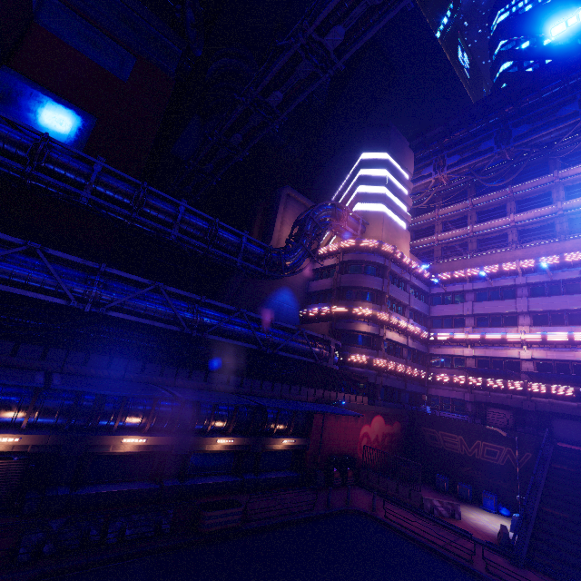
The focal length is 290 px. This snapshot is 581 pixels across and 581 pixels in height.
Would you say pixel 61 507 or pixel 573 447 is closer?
pixel 61 507

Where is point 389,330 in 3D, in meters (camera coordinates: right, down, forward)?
(10.65, 4.33, 31.12)

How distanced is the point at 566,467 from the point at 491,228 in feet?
103

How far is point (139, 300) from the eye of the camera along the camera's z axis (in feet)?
47.0

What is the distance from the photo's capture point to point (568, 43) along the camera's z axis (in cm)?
5966

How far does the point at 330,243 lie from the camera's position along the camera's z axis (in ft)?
122

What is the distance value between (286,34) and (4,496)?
74.3 m

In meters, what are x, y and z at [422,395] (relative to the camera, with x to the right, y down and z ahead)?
(14.55, 11.55, 32.00)

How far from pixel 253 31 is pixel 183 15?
21.5 meters

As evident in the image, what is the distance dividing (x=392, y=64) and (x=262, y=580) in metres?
78.0

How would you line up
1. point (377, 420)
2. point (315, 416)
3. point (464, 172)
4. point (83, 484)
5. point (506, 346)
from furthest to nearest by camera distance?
point (464, 172) → point (506, 346) → point (377, 420) → point (315, 416) → point (83, 484)

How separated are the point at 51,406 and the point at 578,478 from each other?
3073 centimetres

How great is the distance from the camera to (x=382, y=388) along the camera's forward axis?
29.8 metres

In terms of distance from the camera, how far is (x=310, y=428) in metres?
22.1

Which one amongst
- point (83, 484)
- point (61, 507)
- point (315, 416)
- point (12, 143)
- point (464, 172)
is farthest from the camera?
point (464, 172)

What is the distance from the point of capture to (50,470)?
12930 millimetres

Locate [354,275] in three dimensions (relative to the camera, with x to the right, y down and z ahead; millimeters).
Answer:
(6833, -1599, 31016)

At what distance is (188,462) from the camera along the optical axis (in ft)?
54.7

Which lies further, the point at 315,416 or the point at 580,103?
the point at 580,103

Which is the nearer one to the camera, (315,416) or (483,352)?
(315,416)

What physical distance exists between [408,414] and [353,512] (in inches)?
584

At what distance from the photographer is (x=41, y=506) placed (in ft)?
39.8

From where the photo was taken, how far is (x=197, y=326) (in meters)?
16.0
